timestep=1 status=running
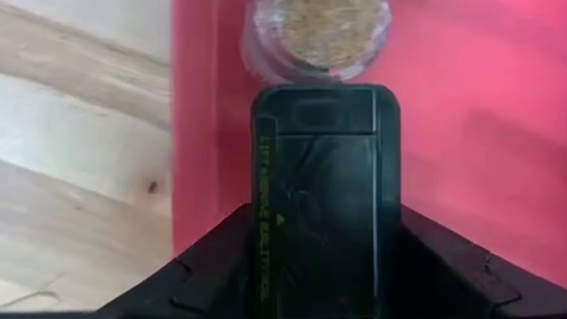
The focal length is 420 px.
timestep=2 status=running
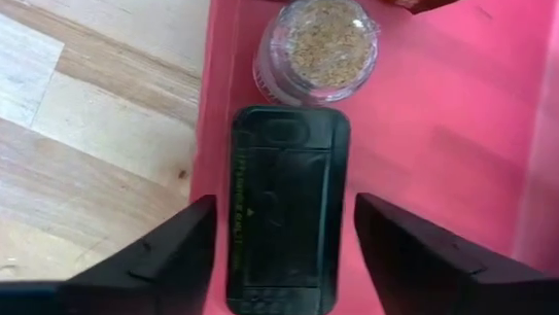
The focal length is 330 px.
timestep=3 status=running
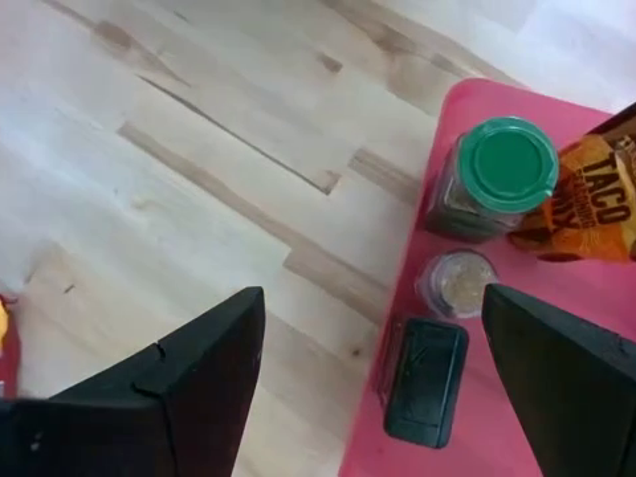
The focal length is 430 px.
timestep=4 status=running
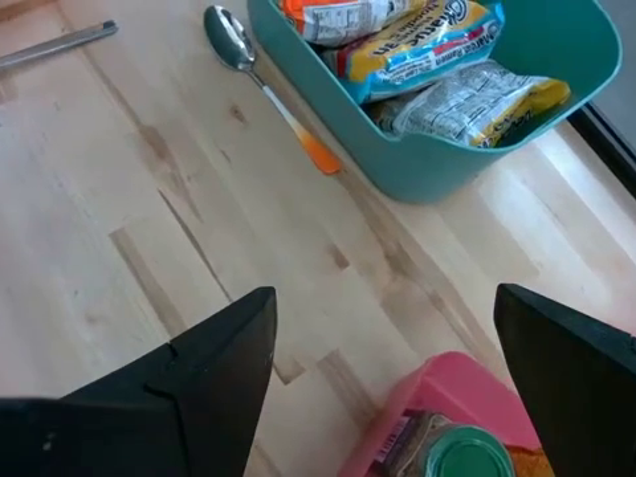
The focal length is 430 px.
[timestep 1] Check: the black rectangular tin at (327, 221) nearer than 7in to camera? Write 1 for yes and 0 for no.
1
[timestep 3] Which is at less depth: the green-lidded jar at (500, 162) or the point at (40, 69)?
The closer one is the green-lidded jar at (500, 162).
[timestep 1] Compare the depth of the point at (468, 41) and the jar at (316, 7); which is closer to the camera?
The jar at (316, 7) sits closer.
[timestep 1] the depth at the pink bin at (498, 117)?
Around 7.0in.
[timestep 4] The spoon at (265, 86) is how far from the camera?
Approximately 14.4in.
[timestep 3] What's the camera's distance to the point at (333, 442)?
11.0in.
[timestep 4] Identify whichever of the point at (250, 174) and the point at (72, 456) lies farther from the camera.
The point at (250, 174) is deeper.
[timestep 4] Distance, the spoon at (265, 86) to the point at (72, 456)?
Roughly 14.0in in a straight line.
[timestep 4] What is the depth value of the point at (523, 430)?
Looks like 10.0in.
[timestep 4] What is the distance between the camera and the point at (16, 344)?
The point at (16, 344) sits about 11.0in away.
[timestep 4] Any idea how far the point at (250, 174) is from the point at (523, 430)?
They're about 10.2in apart.
